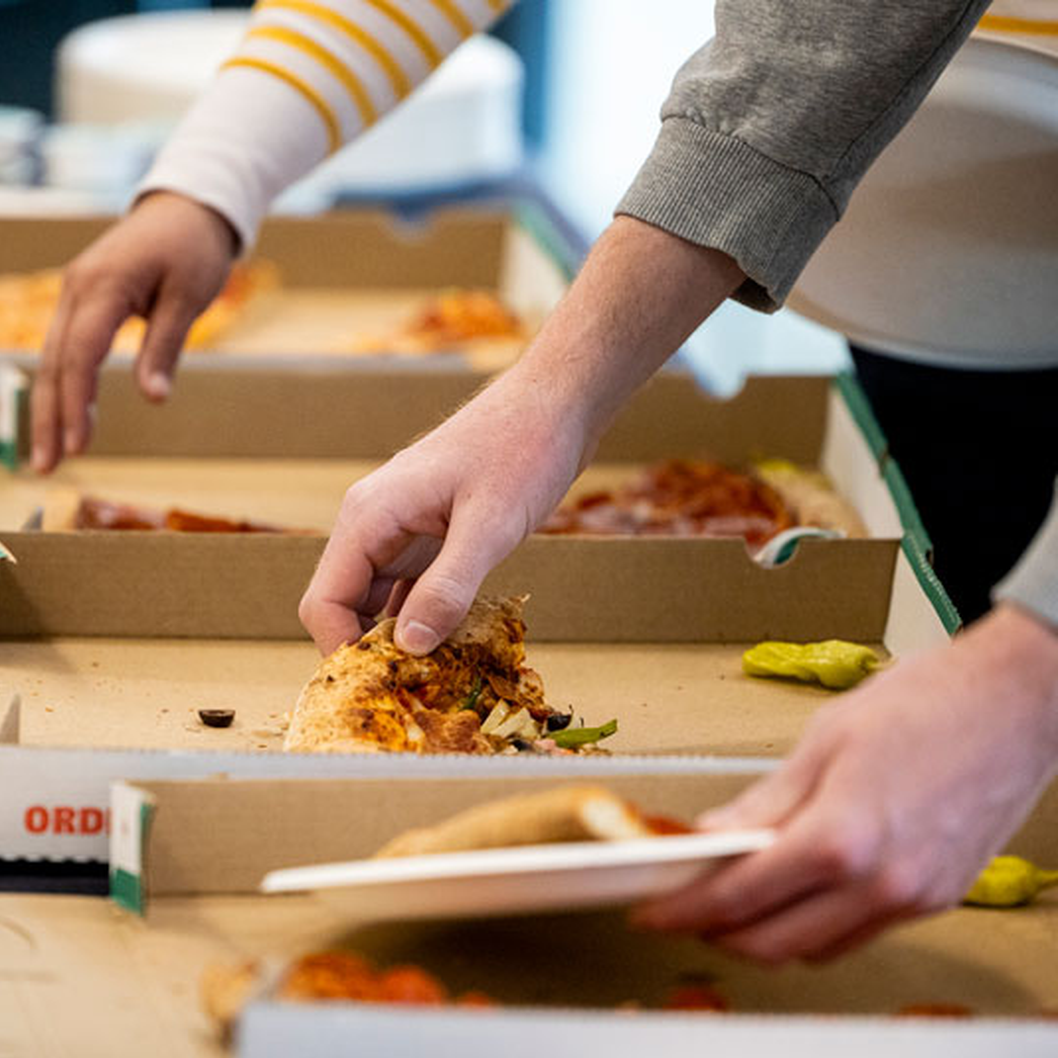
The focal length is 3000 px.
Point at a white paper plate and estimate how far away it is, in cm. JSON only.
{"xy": [513, 879], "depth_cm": 85.1}
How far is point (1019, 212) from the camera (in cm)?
126.8
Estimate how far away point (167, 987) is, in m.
0.911
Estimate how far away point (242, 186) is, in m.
1.359
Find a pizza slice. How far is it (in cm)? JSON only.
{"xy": [434, 697], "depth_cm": 109.2}
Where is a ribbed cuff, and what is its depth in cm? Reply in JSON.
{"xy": [732, 206], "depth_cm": 104.9}
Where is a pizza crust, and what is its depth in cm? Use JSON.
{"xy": [527, 823], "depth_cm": 87.3}
